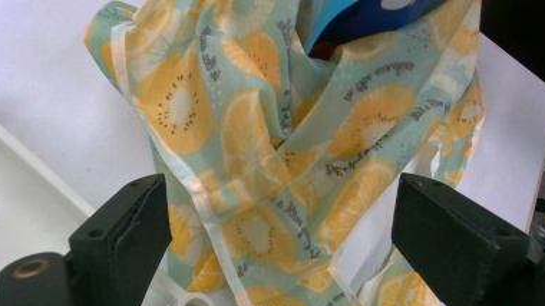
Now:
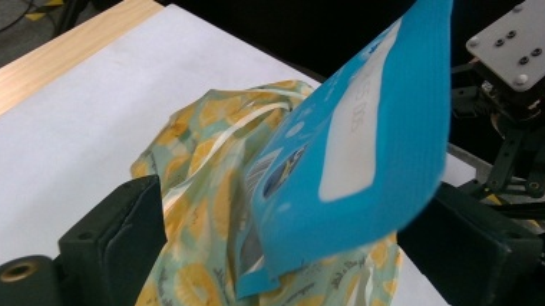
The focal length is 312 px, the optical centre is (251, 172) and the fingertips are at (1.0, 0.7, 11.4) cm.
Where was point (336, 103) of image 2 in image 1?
out of view
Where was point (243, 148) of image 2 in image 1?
out of view
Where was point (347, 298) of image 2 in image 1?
[427, 136]
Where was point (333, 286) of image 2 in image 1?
[413, 117]
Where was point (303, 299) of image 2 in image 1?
[394, 84]
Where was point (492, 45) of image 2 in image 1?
out of view
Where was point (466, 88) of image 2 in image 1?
out of view
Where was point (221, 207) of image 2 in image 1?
out of view
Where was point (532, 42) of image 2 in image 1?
out of view
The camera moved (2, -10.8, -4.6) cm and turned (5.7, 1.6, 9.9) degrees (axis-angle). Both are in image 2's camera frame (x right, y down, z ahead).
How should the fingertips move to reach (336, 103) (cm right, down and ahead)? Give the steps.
Match in image 1: out of view, so can't triangulate
Depth ≈ 11.7 cm
Right of the camera = (x - centre x) · depth / focal length = (336 - 251) · 11.7 / 312 = 3.2 cm
Down from the camera = (y - centre y) · depth / focal length = (103 - 172) · 11.7 / 312 = -2.6 cm
Offset = (right, down, depth) - fingertips = (3.2, -2.6, 11.7) - (1.0, 0.7, 11.4) = (2.2, -3.3, 0.3) cm
Between the fingers? no
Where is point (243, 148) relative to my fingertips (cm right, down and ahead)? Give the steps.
Match in image 1: out of view, so can't triangulate
Depth ≈ 21.5 cm
Right of the camera = (x - centre x) · depth / focal length = (243 - 251) · 21.5 / 312 = -0.6 cm
Down from the camera = (y - centre y) · depth / focal length = (148 - 172) · 21.5 / 312 = -1.7 cm
Offset = (right, down, depth) - fingertips = (-0.6, -1.7, 21.5) - (1.0, 0.7, 11.4) = (-1.6, -2.4, 10.1) cm
Between the fingers? no
